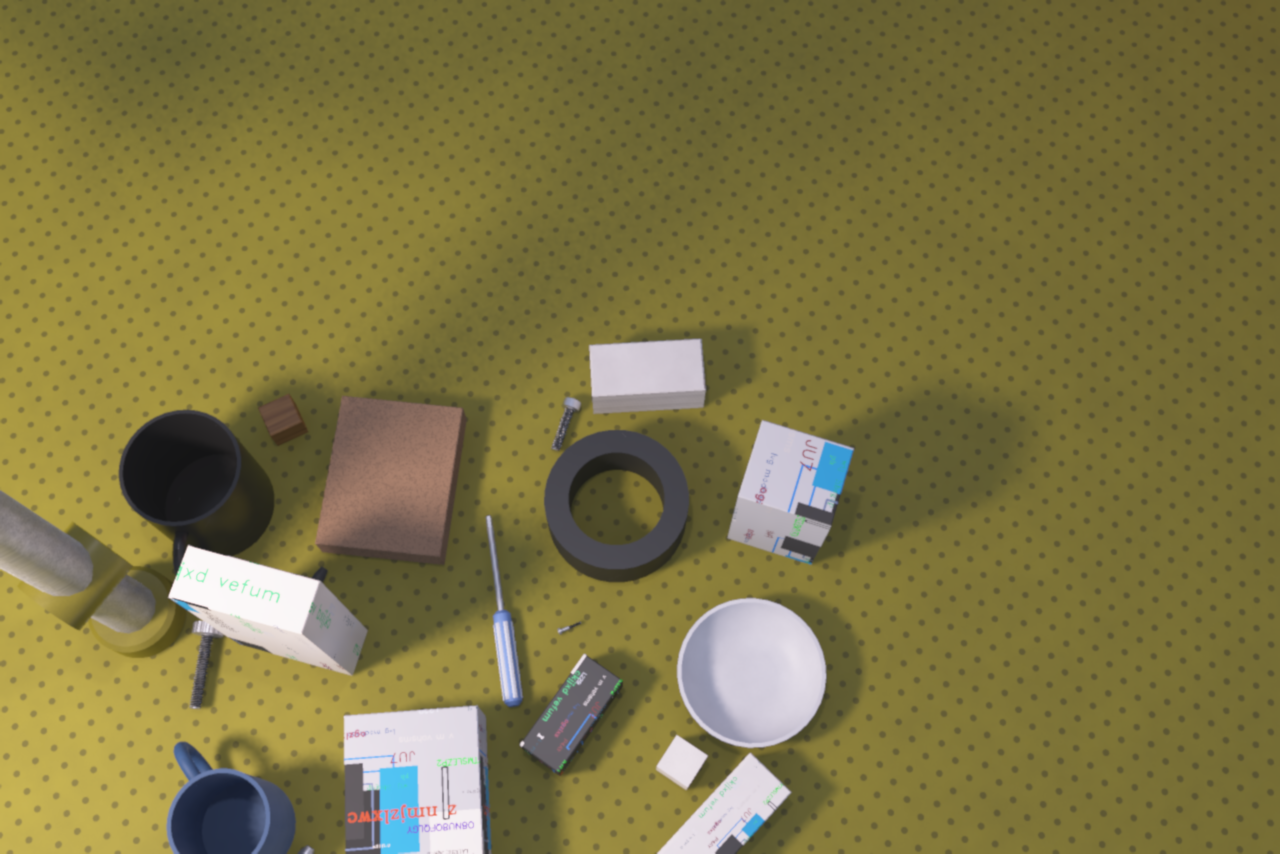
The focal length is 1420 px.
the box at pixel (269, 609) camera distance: 94.9 centimetres.
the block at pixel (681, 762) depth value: 106.9 centimetres.
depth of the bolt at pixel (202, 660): 110.4 centimetres.
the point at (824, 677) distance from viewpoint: 108.9 centimetres.
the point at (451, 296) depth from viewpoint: 122.1 centimetres.
